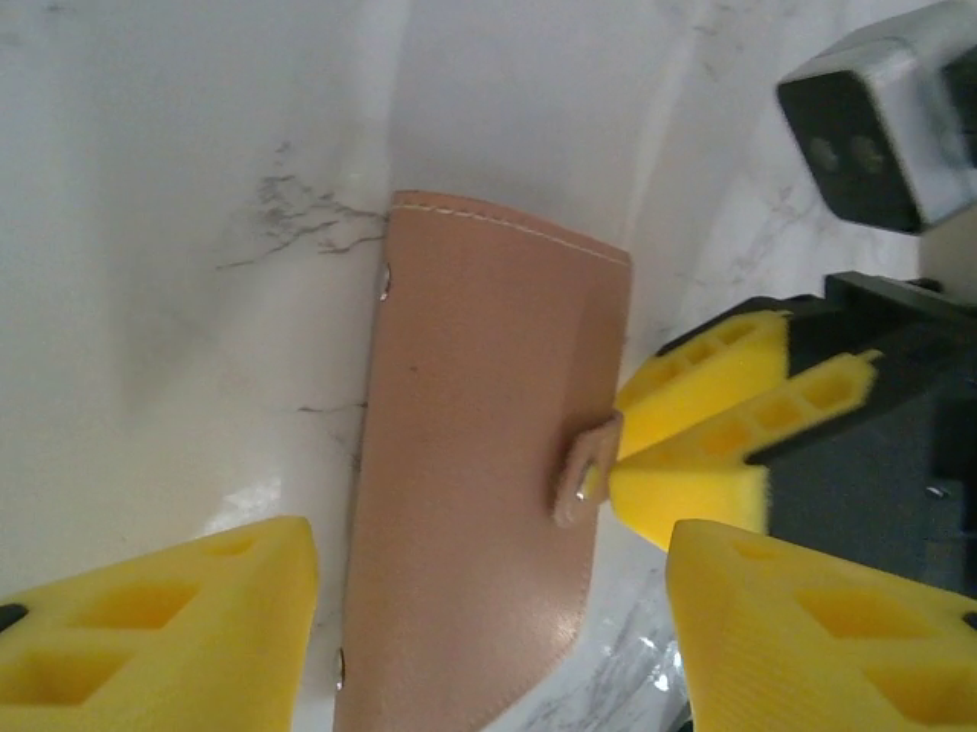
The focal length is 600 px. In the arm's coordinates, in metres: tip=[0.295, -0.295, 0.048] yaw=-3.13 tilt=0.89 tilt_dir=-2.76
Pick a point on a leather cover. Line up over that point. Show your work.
Leather cover: pixel (499, 334)
Going straight down, the gripper lands at: (424, 517)
Gap right in the picture ≈ 0.016 m
Gap up in the picture ≈ 0.031 m
Picture right, in the arm's axes = (cos(yaw), sin(yaw)) = (cos(-3.13), sin(-3.13)) = (-1.000, -0.012)
Picture up, in the arm's axes = (-sin(yaw), cos(yaw)) = (0.012, -1.000)
Move = gap right · picture right + gap up · picture up = 0.016 · (-1.000, -0.012) + 0.031 · (0.012, -1.000) = (-0.016, -0.031) m
Goal = tip + move = (0.295, -0.295) + (-0.016, -0.031) = (0.279, -0.326) m
Distance to move = √((-0.016)² + (-0.031)²) = 0.035 m
Already lined up (within 0.02 m)? 0.035 ≥ 0.02, so no
